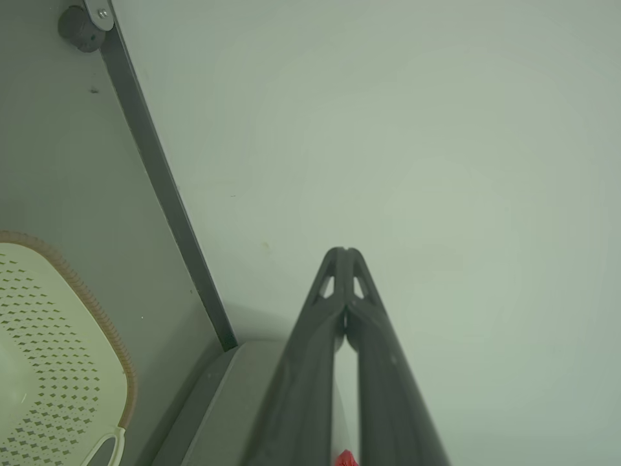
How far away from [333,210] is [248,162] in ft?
0.63

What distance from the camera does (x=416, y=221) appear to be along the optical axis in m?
0.62

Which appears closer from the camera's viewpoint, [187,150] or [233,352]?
[187,150]

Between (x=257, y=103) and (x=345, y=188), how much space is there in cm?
22.2

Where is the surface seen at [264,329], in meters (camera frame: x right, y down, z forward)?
(-0.117, 0.259, 0.835)

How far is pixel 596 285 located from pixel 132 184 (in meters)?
0.98

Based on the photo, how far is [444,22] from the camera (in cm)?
46.6

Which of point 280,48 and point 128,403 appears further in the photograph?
point 280,48

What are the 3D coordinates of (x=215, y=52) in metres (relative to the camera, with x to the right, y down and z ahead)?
(-0.159, -0.307, 0.552)

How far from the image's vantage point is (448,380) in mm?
791

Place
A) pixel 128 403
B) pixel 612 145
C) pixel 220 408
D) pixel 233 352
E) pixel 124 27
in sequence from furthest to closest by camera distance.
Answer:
pixel 233 352
pixel 220 408
pixel 124 27
pixel 612 145
pixel 128 403

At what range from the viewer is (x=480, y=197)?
569mm

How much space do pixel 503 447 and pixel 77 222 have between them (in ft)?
4.12

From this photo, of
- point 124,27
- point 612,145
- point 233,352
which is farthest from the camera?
point 233,352

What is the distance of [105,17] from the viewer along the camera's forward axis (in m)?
0.52

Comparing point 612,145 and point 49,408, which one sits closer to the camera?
point 49,408

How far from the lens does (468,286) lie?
0.66 meters

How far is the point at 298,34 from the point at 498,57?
12.72 inches

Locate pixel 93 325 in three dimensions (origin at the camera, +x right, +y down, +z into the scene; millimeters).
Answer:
(-268, 115, 398)

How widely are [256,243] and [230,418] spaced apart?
14.47 inches

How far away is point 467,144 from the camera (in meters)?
0.53

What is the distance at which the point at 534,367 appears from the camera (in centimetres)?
71.0

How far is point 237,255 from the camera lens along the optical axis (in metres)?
0.74
